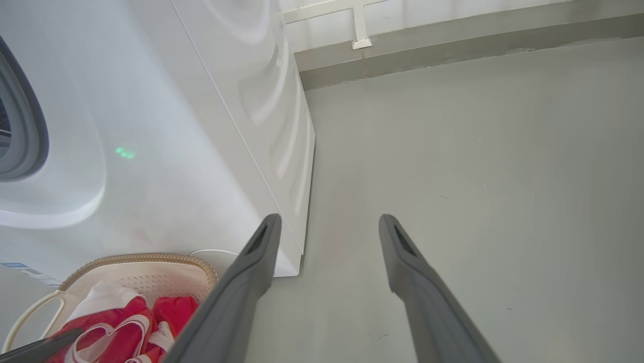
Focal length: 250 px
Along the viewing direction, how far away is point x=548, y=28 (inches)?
31.0
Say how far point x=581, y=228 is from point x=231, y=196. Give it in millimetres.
556
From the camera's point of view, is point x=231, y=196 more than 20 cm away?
Yes.
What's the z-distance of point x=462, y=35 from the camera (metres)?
0.863
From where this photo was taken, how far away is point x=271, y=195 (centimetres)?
34.2
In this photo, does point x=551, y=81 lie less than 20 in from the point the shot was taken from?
No.
